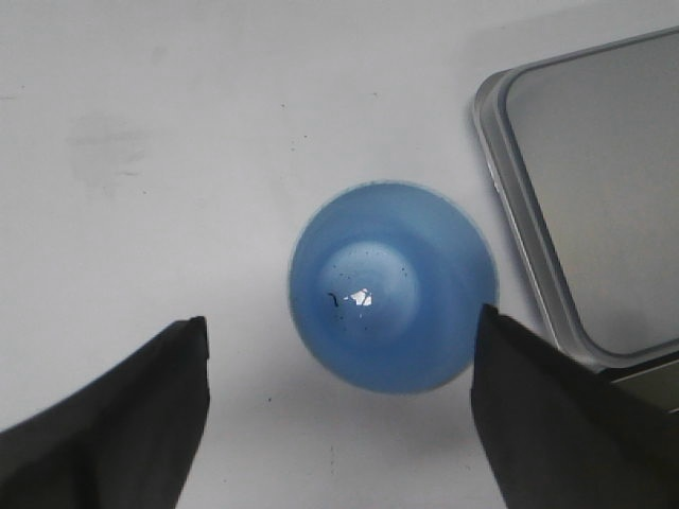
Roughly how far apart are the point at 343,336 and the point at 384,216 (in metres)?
0.066

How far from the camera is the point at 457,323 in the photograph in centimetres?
20.8

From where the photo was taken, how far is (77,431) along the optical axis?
0.069 metres

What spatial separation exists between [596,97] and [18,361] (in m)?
0.300

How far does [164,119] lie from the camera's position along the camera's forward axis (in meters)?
0.273

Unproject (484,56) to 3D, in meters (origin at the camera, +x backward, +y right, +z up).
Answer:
(-0.291, 0.080, 0.097)

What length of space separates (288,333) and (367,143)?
0.354ft

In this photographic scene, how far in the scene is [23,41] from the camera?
0.276 m

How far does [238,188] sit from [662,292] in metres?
0.207

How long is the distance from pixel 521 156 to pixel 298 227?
114 mm

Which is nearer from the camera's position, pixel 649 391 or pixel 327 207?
pixel 327 207

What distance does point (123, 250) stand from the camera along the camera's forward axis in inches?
10.23

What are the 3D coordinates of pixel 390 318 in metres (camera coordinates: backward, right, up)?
(-0.260, 0.025, -0.044)

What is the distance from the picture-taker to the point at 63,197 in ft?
0.861

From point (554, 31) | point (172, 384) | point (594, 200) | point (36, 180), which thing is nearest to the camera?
point (172, 384)

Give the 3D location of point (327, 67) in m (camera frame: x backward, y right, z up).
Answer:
(-0.285, -0.007, 0.089)

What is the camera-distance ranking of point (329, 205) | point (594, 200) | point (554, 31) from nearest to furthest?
1. point (329, 205)
2. point (594, 200)
3. point (554, 31)

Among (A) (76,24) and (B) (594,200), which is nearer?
(B) (594,200)

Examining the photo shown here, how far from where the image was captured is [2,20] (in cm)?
27.7

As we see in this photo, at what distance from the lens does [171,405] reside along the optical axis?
0.095m

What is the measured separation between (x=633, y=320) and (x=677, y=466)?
195 mm

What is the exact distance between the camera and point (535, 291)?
25.4cm

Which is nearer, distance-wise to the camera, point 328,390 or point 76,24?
point 328,390
